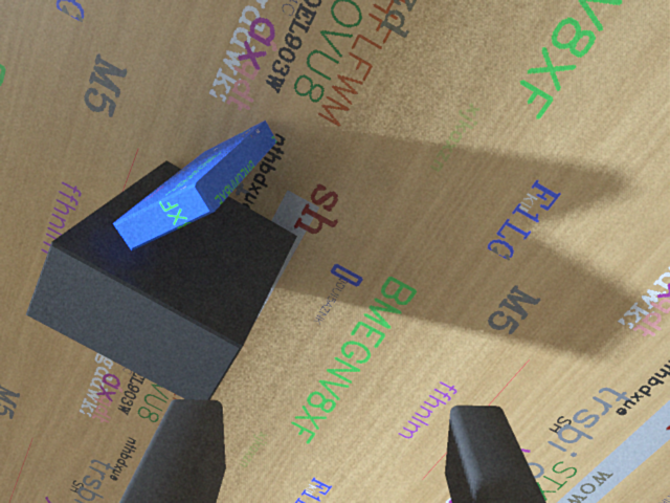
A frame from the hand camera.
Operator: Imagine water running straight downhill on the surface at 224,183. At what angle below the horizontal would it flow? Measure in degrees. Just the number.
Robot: 90
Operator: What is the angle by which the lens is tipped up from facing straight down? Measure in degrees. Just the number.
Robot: 27
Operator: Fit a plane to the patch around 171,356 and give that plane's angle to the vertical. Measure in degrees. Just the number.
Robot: 90
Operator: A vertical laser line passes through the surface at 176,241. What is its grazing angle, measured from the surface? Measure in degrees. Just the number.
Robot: 0
